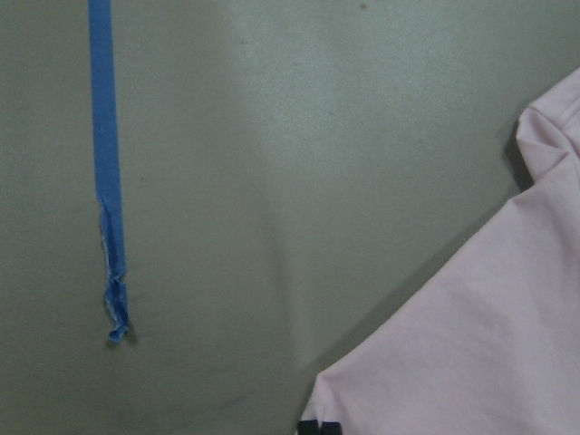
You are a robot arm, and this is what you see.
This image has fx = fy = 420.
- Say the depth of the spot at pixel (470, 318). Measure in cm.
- Around 17.8 cm
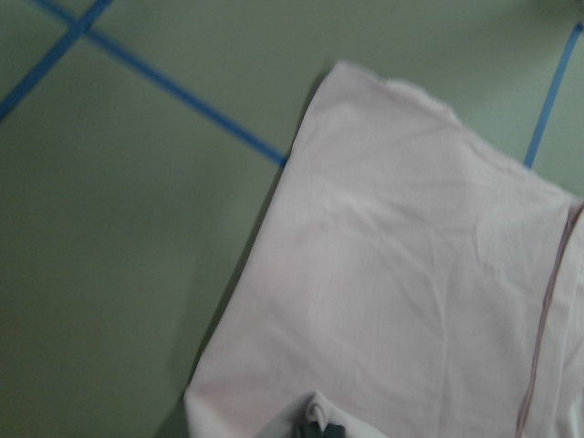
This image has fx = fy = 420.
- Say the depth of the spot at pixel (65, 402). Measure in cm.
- Around 27.3 cm
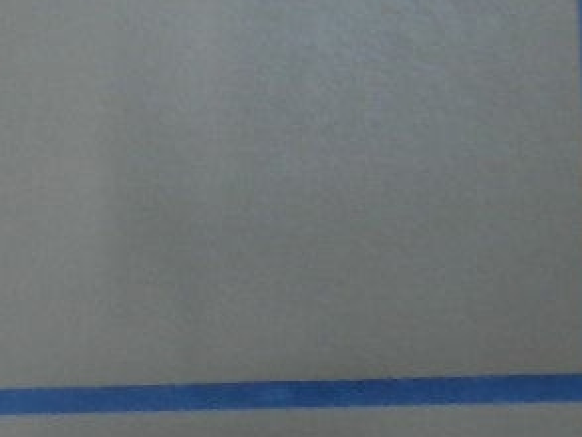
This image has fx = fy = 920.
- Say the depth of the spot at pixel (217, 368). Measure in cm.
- Around 34.1 cm
